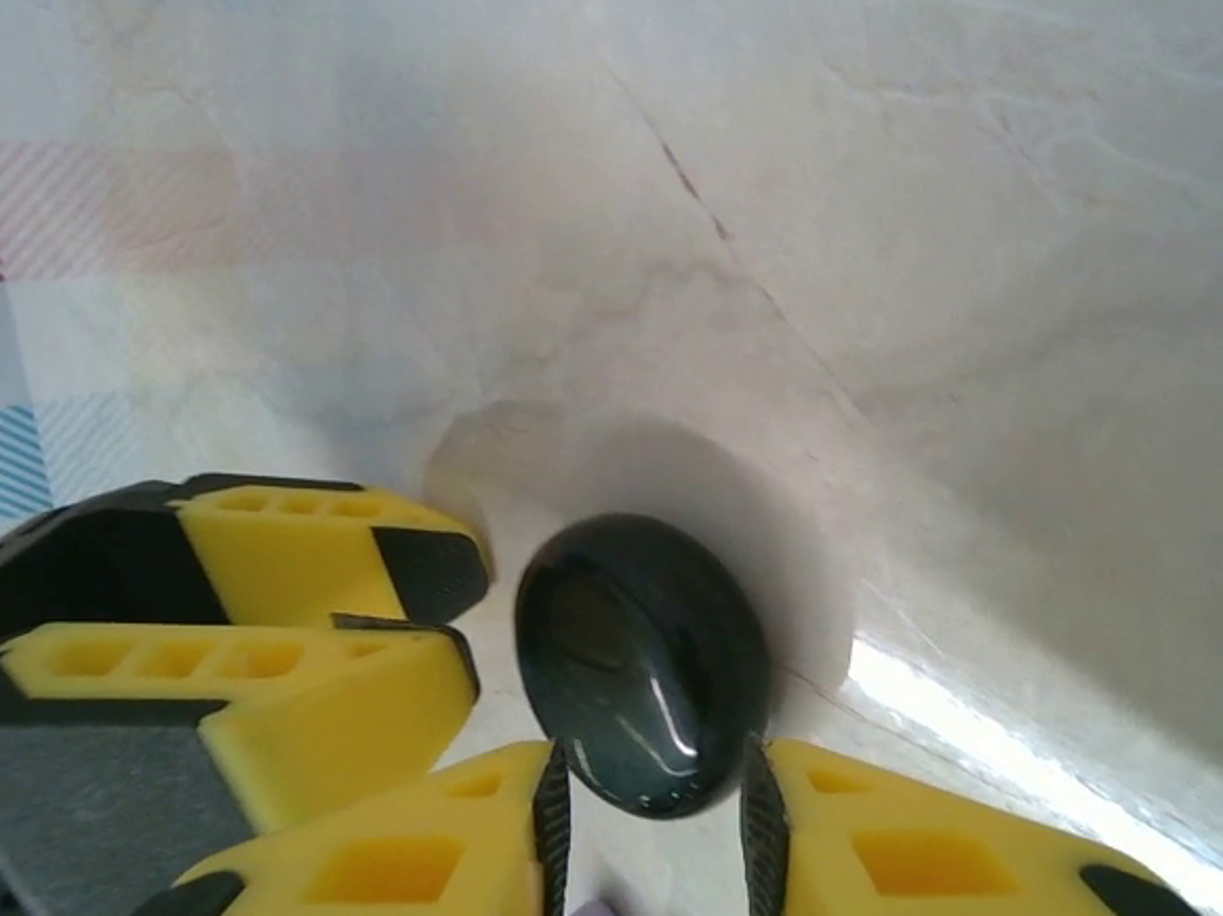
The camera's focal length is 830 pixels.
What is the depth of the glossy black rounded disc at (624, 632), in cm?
12.2
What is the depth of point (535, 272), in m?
0.14
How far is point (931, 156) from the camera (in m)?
0.09
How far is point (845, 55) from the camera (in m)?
0.10
